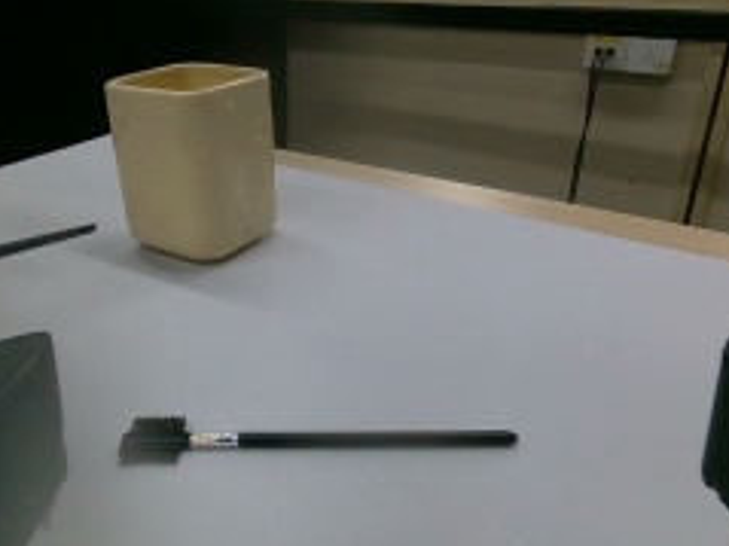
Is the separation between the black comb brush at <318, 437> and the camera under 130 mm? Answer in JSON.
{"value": false}

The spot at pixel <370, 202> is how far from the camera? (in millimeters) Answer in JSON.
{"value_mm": 520}

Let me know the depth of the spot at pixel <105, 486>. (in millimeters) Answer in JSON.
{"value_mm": 248}

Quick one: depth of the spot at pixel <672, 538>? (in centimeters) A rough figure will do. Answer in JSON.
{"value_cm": 23}

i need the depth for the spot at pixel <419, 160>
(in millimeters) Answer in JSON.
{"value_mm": 1709}

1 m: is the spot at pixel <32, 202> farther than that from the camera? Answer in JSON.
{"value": false}

